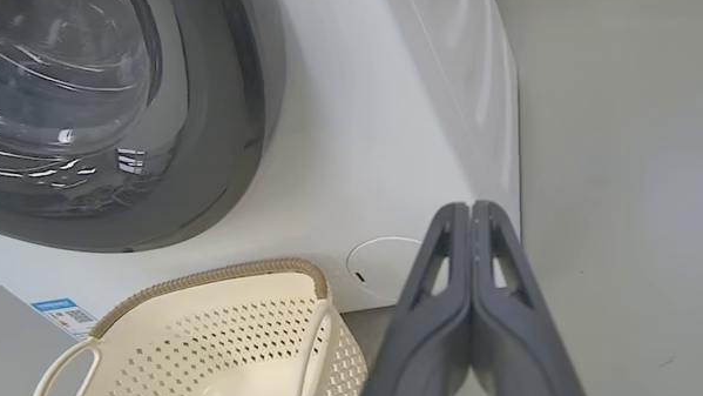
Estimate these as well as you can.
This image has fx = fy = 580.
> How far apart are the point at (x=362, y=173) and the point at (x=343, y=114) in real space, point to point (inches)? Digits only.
2.4
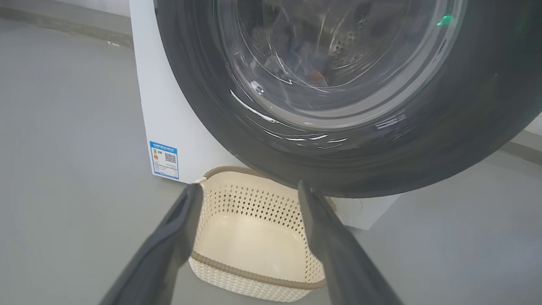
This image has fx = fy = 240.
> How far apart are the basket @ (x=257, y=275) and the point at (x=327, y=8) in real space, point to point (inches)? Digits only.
16.4
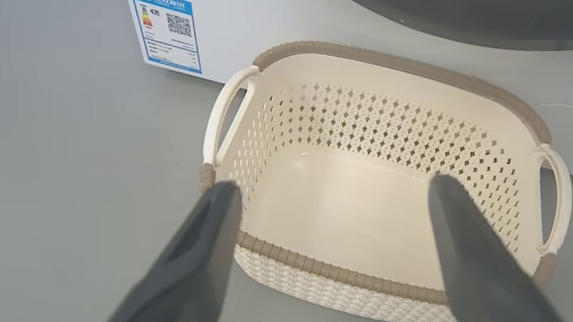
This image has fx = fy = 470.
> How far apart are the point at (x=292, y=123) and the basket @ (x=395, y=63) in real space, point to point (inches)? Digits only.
5.2
